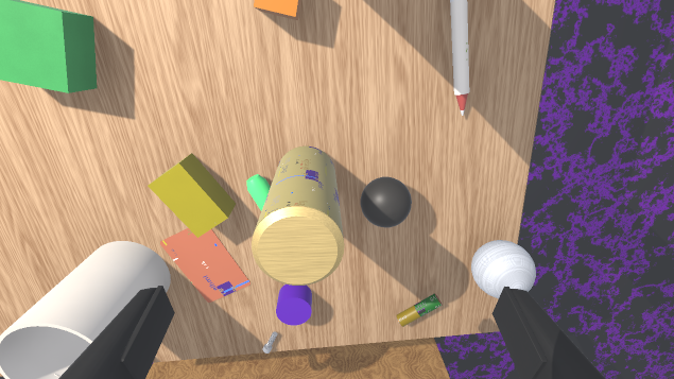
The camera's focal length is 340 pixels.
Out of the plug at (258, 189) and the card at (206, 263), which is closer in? plug
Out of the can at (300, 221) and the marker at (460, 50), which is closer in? can
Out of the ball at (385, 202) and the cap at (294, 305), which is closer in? ball
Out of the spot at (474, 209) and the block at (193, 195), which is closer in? block at (193, 195)
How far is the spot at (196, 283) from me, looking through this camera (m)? 0.354
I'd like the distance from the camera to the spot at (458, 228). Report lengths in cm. 34.4
